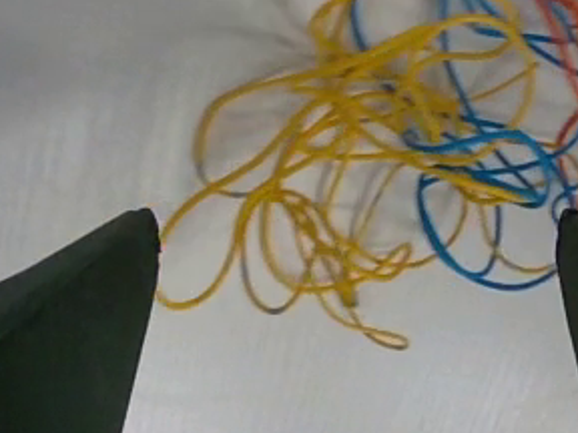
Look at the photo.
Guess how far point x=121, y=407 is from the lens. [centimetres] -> Approx. 13.4 centimetres
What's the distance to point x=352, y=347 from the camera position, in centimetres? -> Approx. 25.1 centimetres
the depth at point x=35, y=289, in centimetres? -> Approx. 10.6 centimetres
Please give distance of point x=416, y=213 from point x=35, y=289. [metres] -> Approx. 0.148 metres
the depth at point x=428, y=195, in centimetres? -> Approx. 23.4 centimetres
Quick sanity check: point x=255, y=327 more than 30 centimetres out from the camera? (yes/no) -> No
